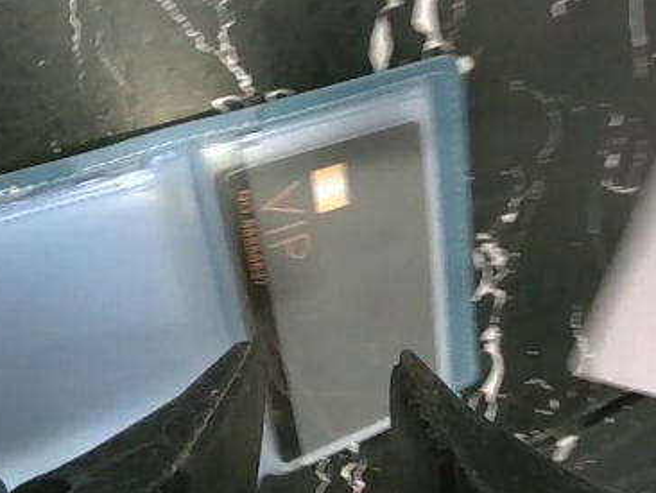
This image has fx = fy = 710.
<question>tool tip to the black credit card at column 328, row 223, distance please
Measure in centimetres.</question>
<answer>Around 3.9 cm to the black credit card at column 328, row 223.</answer>
